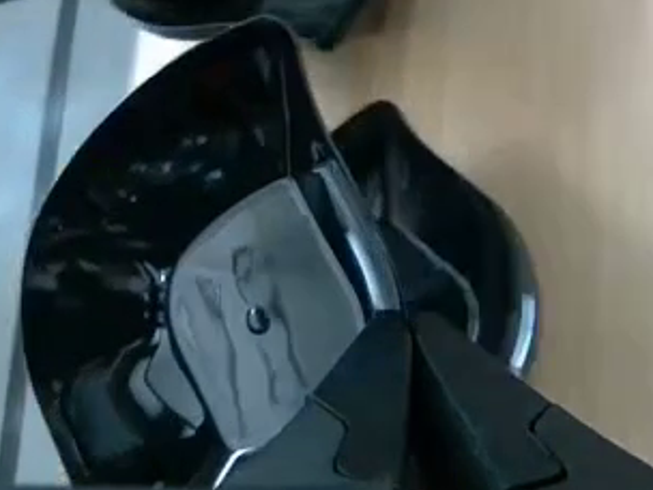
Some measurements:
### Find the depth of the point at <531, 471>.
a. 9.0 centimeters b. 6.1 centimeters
b.

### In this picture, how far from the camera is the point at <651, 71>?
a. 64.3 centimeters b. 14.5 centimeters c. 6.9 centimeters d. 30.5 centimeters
d.

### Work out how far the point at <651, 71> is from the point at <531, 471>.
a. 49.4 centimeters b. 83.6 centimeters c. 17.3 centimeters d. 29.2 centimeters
d.

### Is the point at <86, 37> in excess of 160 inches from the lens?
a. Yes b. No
b.

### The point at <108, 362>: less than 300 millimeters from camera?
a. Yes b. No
a.

